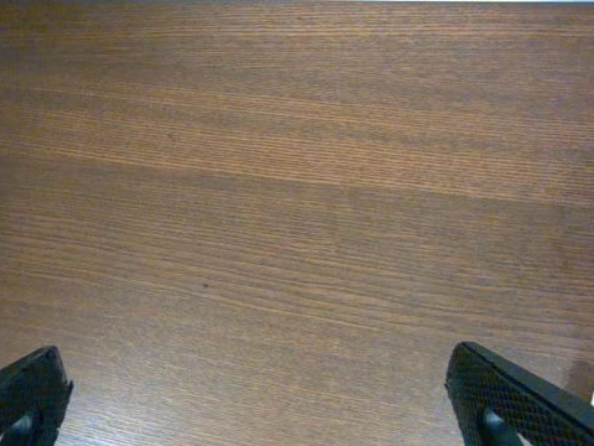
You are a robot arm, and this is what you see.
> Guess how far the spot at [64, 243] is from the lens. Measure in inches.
13.2 inches.
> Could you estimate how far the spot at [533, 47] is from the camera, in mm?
312 millimeters.
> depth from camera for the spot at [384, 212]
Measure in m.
0.312 meters.
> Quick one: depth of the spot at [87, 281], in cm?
33.1 centimeters.
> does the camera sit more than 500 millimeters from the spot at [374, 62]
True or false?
False.
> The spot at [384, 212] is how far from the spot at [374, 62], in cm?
11.9 centimeters.
